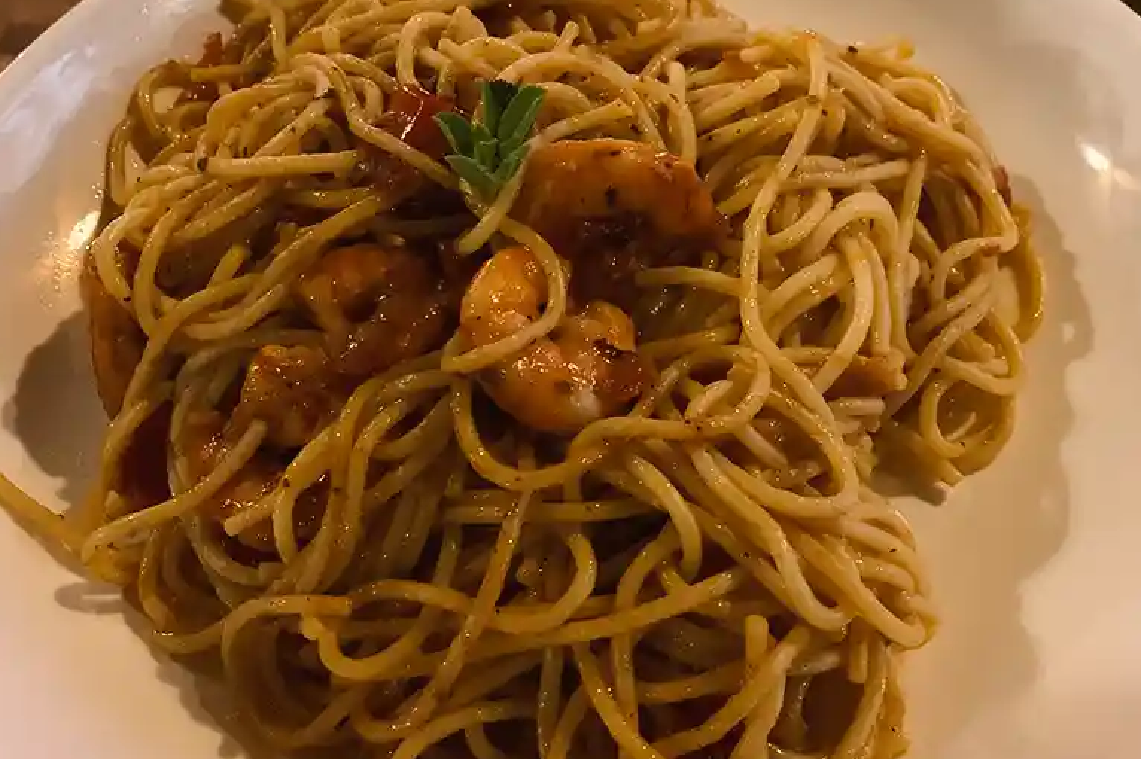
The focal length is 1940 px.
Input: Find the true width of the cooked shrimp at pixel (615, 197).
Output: 20 millimetres
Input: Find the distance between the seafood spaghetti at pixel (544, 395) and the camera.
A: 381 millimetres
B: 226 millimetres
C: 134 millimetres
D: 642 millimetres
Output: A
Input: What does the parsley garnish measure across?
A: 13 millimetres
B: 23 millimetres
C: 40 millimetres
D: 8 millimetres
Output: B
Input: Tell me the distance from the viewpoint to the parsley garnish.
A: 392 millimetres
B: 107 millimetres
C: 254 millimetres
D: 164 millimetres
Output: A
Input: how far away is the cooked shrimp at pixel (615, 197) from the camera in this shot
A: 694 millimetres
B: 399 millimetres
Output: B
